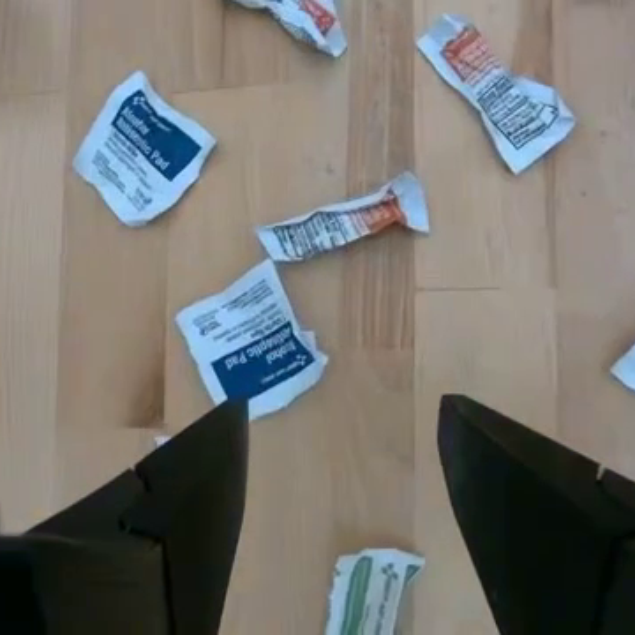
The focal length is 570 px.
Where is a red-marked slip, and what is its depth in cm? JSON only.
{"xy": [341, 223], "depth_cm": 20.4}
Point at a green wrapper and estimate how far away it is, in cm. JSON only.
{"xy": [364, 591], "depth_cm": 19.7}
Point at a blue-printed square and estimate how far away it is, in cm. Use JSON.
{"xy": [249, 353], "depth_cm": 21.3}
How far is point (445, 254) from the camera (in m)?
0.200
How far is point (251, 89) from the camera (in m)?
0.219
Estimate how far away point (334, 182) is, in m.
0.210
